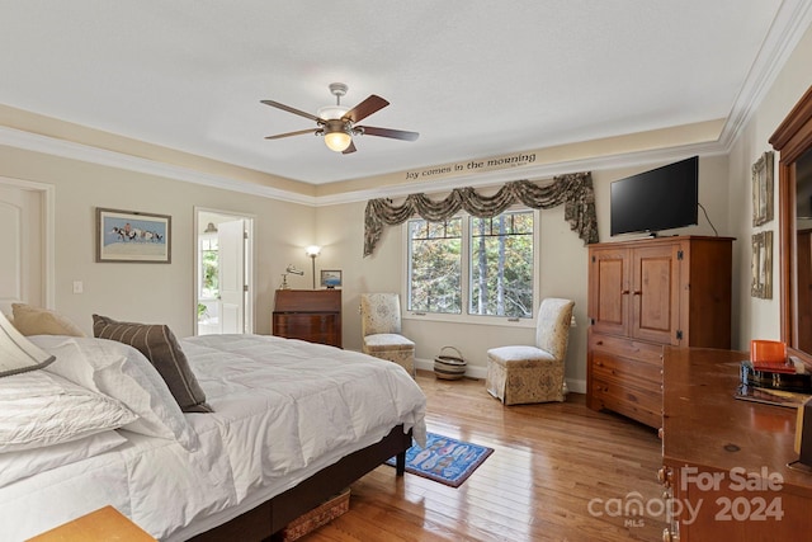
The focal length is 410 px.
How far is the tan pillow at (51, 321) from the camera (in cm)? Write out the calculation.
Endpoints: (11, 305), (83, 335)
Physical size ≈ 38.7 cm
Size in pixels = √((83 - 11)² + (335 - 305)²) = 78 px
Depth = focal length · physical size / size in pixels = 410 · 38.7 / 78 = 203.4 cm
